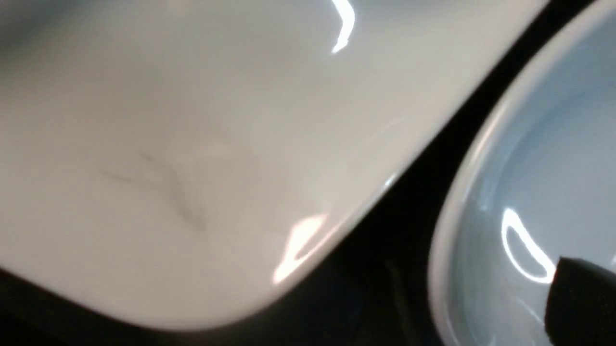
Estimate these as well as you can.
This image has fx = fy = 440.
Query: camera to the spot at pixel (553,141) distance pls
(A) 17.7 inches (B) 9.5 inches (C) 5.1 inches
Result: (C) 5.1 inches
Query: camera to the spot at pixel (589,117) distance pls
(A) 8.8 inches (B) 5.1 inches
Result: (B) 5.1 inches
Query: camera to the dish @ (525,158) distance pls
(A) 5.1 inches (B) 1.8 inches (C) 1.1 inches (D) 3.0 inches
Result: (A) 5.1 inches
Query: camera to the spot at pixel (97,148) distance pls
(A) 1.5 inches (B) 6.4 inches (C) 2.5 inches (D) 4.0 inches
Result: (D) 4.0 inches
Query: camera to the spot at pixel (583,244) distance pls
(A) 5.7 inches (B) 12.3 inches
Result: (A) 5.7 inches
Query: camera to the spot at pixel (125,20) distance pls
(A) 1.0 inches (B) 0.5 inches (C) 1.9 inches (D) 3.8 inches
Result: (D) 3.8 inches
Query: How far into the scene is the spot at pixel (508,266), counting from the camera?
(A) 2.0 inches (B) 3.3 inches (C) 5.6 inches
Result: (C) 5.6 inches
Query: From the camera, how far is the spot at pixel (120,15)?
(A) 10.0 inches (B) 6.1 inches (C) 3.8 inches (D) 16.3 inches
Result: (C) 3.8 inches
